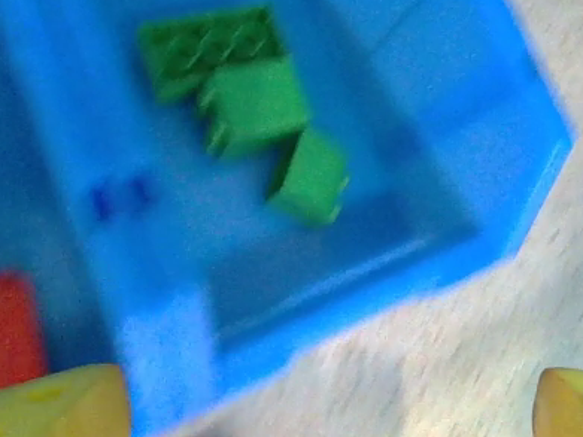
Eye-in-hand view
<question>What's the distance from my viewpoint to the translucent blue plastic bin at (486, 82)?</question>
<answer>The translucent blue plastic bin at (486, 82) sits about 21.5 centimeters away.</answer>
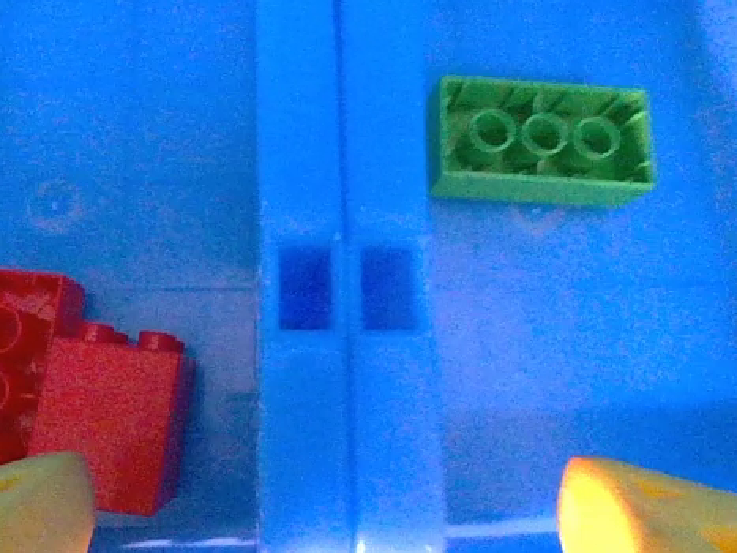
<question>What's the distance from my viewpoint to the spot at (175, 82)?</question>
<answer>The spot at (175, 82) sits about 19.4 centimeters away.</answer>
